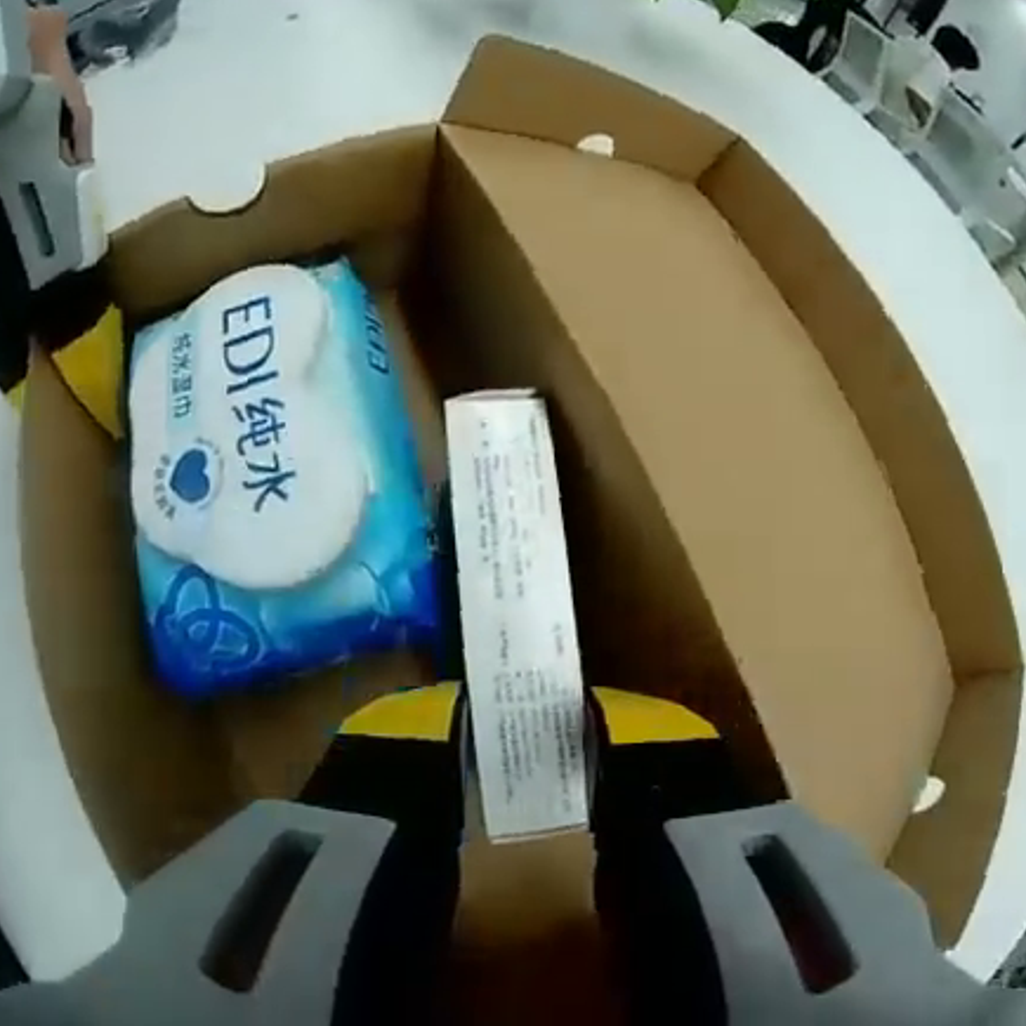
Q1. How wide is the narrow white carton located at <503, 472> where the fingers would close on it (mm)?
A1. about 27mm

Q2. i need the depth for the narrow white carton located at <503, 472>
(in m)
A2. about 0.129m

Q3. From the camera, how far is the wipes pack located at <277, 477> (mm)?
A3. about 121mm

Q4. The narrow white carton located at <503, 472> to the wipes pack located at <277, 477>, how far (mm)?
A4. about 60mm

